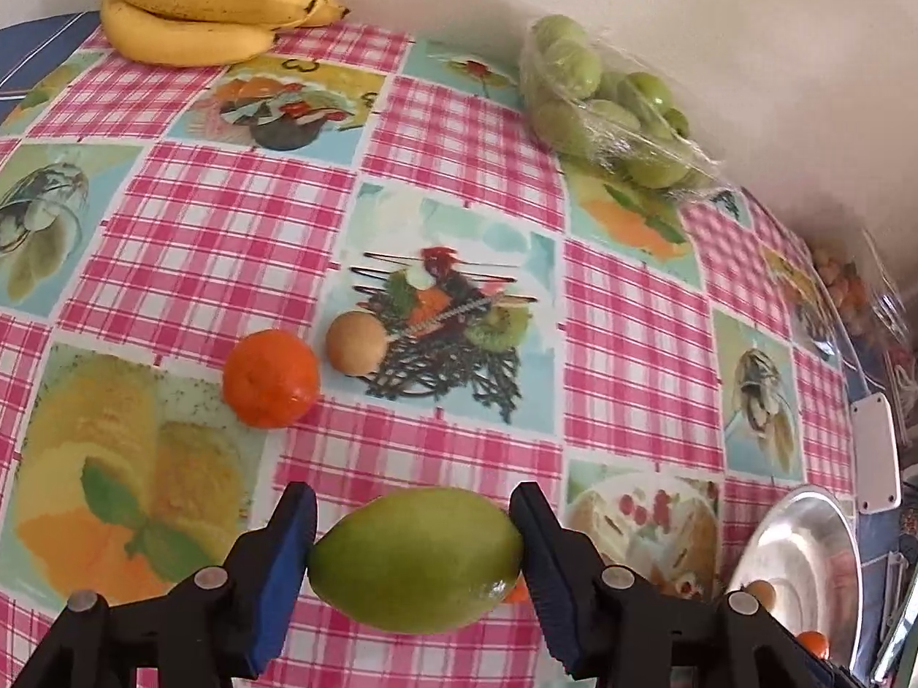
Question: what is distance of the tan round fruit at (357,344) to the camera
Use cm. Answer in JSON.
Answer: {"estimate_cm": 17.4}

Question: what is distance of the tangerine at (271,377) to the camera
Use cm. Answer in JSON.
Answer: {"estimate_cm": 15.1}

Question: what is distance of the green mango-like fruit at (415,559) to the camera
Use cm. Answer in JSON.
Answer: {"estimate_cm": 9.2}

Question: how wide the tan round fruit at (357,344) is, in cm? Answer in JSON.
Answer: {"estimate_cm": 2.5}

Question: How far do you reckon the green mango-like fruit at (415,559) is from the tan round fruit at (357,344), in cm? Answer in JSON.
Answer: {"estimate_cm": 10.0}

